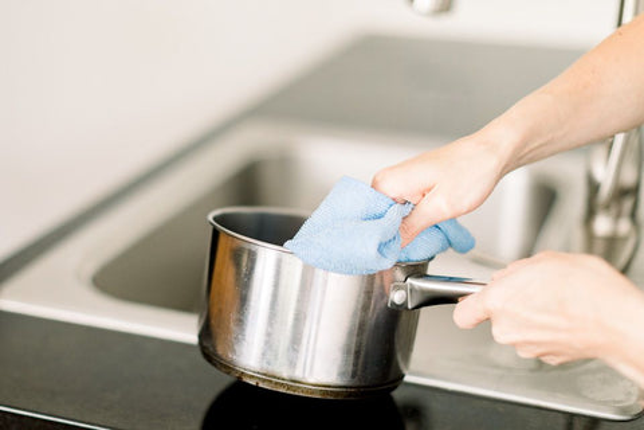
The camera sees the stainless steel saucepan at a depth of 1.018 m.
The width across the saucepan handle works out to 0.021 m.
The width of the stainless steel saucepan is 0.156 m.
